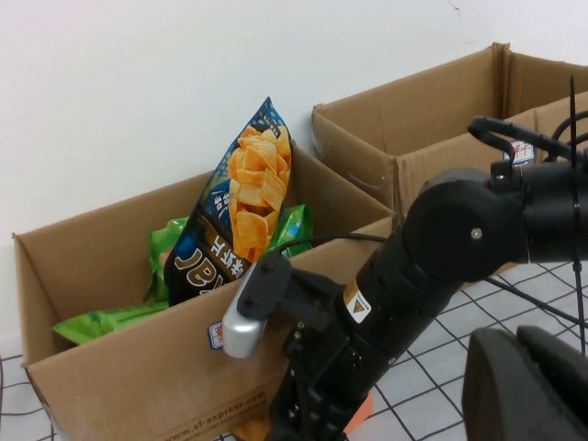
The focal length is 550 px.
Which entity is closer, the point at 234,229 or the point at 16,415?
the point at 234,229

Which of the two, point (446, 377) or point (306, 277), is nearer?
point (306, 277)

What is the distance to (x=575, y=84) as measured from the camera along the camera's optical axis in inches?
24.06

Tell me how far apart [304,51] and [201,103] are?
12.6 cm

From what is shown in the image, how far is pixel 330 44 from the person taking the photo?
615 mm

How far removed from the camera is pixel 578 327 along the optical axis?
53.4 cm

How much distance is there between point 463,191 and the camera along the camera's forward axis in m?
0.310

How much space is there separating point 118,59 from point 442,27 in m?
0.374

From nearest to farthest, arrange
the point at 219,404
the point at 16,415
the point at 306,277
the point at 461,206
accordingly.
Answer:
1. the point at 461,206
2. the point at 306,277
3. the point at 219,404
4. the point at 16,415

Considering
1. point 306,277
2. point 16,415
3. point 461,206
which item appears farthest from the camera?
point 16,415

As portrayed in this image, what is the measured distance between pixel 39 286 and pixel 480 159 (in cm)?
44.4

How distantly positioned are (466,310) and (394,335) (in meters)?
0.255

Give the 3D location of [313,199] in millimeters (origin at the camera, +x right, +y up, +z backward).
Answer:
(25, 32, -612)

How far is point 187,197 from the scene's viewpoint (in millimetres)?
601

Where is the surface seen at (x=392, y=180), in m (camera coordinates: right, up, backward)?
(0.091, 0.043, -0.495)

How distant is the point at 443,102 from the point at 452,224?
411 mm

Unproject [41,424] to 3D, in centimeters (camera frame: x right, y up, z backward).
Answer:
(-24.0, -18.8, -53.7)

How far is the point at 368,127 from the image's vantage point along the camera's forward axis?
25.62 inches

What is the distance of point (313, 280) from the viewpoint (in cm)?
39.1

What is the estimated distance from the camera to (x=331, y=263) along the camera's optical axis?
0.459m

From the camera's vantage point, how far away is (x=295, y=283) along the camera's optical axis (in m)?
0.391

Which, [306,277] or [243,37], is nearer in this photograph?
[306,277]

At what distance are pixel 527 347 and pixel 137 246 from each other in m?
0.542
